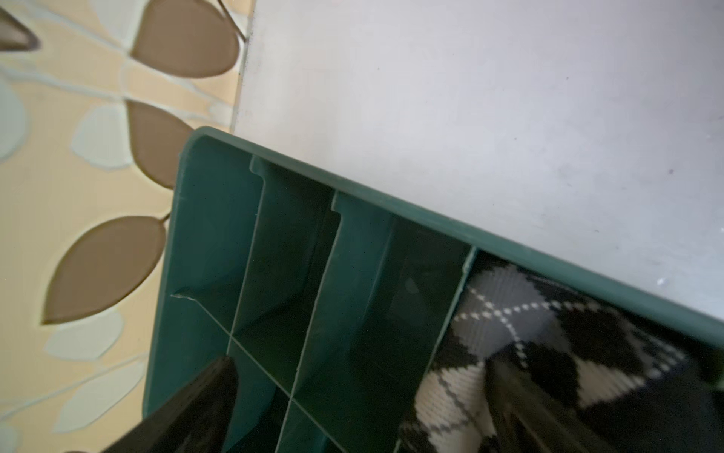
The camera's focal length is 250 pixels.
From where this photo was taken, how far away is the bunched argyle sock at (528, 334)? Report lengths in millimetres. 85 millimetres
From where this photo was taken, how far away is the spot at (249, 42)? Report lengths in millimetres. 261 millimetres
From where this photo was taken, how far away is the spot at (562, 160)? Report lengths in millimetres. 134 millimetres
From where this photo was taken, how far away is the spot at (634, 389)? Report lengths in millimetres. 67 millimetres
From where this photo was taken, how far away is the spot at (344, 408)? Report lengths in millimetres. 145 millimetres
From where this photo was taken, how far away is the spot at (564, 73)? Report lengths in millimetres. 134 millimetres
